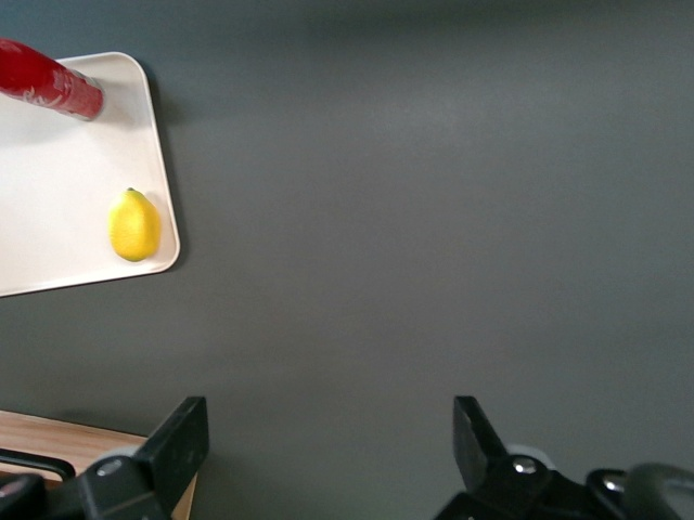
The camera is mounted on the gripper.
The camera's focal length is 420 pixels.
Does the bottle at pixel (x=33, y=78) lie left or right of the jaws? left
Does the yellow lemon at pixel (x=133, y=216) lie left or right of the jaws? left
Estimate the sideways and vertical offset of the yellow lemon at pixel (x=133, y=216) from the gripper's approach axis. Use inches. left 9.6 in / up 2.5 in
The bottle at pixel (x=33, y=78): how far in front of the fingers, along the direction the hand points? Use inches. approx. 10.0 in
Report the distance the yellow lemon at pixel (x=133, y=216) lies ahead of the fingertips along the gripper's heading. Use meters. approx. 0.334 m
